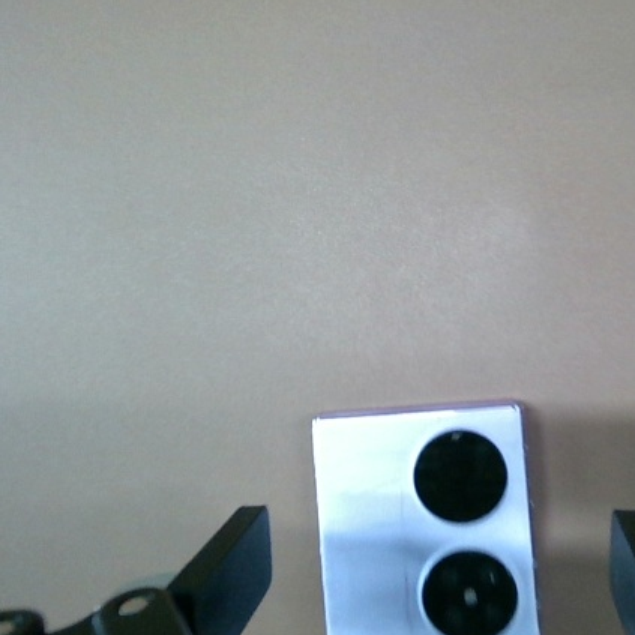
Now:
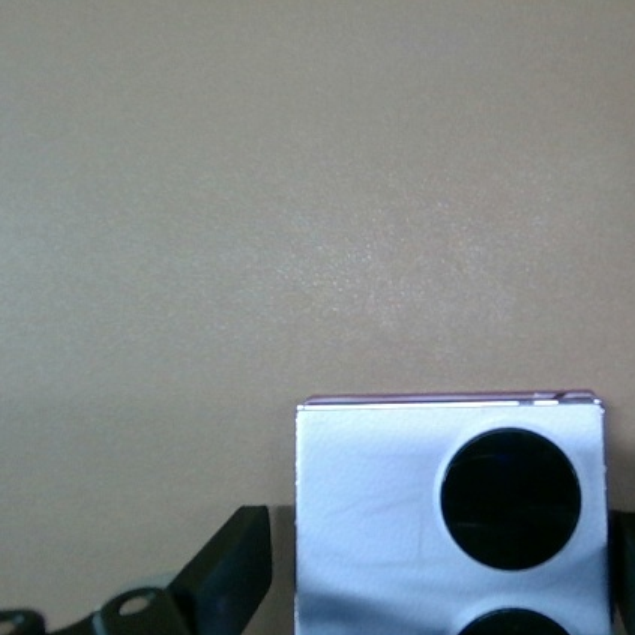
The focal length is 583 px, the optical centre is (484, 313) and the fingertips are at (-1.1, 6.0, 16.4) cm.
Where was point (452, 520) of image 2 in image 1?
[422, 493]
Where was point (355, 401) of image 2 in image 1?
[352, 414]
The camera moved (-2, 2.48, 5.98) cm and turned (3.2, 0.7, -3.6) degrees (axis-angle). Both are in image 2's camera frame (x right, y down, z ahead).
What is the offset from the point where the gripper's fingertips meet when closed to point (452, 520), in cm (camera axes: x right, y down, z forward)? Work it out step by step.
Same point in image 1: (422, 493)
Lens distortion: small
With the camera's turn undone = (422, 493) rotated by (-3.2, -0.7, 3.6) degrees = (401, 525)
Shift in x = 401 - 452 = -51 px
Pixels from centre = 401 - 484 = -83 px
Depth = (focal length · move right - pixels from centre · move ahead) / shift = (583 · (-2) - (-83) · 5.98) / (-51) = (-1166 - (-496.34)) / (-51) = -669.66 / (-51) = 13.1 cm
Right of the camera = (x - centre x) · depth / focal length = (452 - 484) · 13.1 / 583 = -0.7 cm
Down from the camera = (y - centre y) · depth / focal length = (520 - 313) · 13.1 / 583 = 4.7 cm
Offset = (right, down, depth) - fingertips = (-0.7, 4.7, 13.1) - (-1.1, 6.0, 16.4) = (0.4, -1.3, -3.3) cm
Between the fingers? maybe
